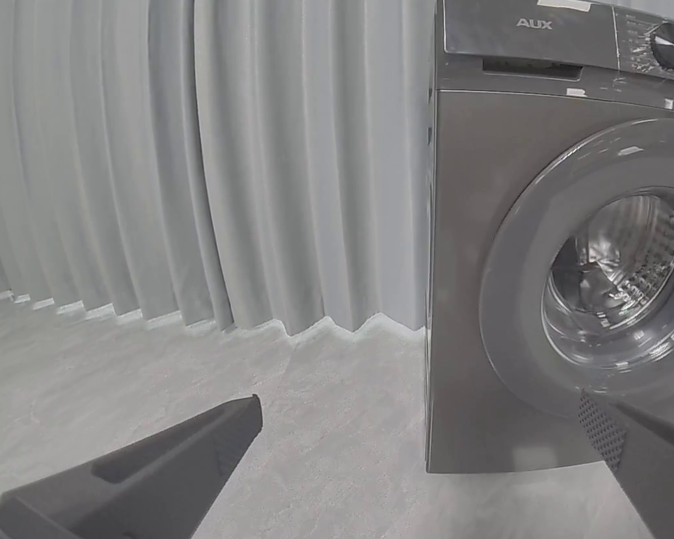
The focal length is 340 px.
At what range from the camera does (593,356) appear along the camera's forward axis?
0.45 m

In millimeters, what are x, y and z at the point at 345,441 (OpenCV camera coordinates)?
(8, 404, 765)

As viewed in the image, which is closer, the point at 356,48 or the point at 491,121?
the point at 491,121

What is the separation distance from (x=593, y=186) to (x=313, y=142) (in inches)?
28.91

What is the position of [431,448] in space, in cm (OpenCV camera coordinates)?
(16.3, 34.2, 58.8)

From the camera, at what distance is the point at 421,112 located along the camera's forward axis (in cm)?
79.0

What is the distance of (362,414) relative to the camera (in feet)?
2.73

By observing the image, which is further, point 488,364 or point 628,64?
point 488,364

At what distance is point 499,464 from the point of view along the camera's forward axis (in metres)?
0.58

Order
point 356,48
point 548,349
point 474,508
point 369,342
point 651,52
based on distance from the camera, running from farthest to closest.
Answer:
point 369,342 → point 356,48 → point 474,508 → point 548,349 → point 651,52

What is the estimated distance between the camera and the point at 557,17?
0.26 meters

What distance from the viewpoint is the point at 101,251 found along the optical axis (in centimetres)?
120.1

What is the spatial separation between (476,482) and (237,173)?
1.01 metres

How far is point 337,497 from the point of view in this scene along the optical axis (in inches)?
25.04

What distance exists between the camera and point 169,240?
1088 millimetres

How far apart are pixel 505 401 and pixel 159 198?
1.09 meters

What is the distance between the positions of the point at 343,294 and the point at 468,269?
68.8 cm

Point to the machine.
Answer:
(597, 225)
